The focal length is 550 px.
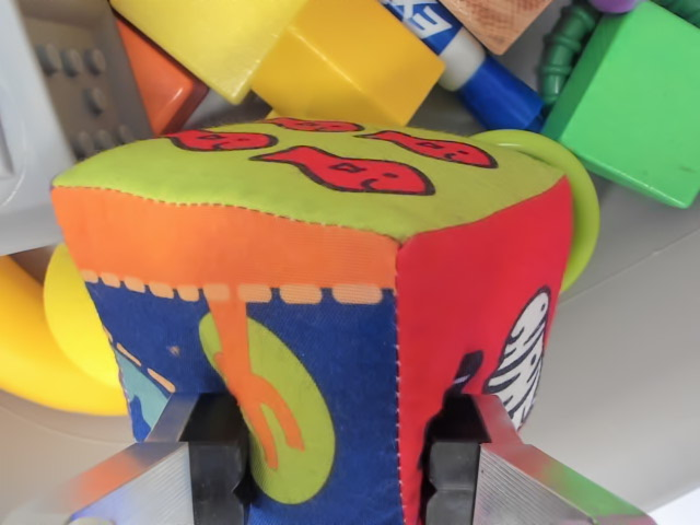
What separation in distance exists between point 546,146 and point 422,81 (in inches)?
1.53

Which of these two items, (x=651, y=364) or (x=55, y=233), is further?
(x=651, y=364)

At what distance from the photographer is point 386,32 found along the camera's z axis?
0.16 m

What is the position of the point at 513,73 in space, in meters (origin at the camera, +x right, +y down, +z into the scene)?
(0.052, -0.064, 0.186)

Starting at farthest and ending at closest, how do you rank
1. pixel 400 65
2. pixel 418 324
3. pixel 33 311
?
pixel 33 311, pixel 400 65, pixel 418 324

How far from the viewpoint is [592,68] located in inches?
6.25

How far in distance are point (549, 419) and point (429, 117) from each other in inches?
4.05

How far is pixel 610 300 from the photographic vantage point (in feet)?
0.58

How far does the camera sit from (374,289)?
0.302 feet

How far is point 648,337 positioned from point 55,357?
0.18 metres

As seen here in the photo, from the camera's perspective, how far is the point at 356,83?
0.15m

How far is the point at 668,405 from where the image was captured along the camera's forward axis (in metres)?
0.16

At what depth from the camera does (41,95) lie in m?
0.12

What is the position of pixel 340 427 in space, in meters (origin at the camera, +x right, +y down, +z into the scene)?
(-0.003, 0.031, 0.106)

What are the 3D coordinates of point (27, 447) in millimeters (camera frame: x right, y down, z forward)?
(-117, 65, 198)

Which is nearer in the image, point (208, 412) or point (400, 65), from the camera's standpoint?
point (208, 412)

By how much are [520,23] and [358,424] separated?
122mm

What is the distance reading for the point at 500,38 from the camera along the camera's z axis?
6.33 inches

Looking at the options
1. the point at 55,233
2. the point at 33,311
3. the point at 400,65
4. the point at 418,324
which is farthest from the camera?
the point at 33,311

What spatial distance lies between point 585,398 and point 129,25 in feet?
0.56

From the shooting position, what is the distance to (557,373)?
6.64 inches

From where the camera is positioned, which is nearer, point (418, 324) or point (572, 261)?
point (418, 324)

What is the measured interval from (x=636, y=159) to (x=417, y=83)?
6.6cm
